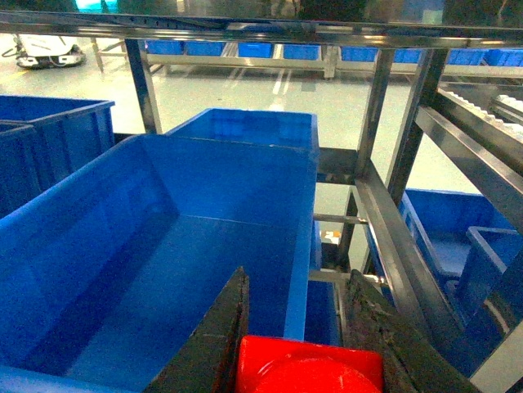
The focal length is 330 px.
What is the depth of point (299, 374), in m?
0.065
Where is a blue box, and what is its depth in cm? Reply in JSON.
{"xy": [117, 258], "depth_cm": 54.1}
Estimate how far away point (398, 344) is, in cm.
6.9
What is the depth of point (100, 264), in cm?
51.2
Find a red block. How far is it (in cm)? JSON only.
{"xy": [273, 364], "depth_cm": 7.1}
